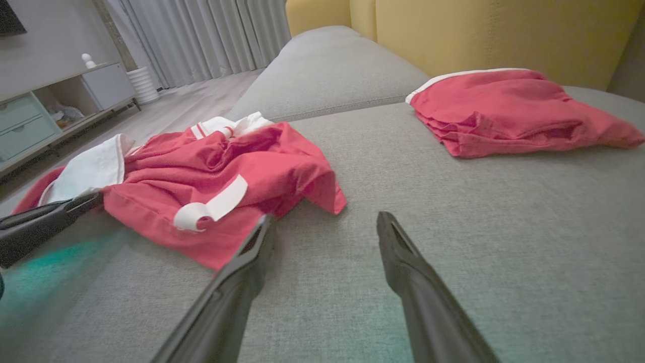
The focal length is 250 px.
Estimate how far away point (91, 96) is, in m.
2.040
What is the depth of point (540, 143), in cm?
20.6
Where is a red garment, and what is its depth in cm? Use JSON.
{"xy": [182, 168], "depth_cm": 23.7}
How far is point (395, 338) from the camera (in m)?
0.129
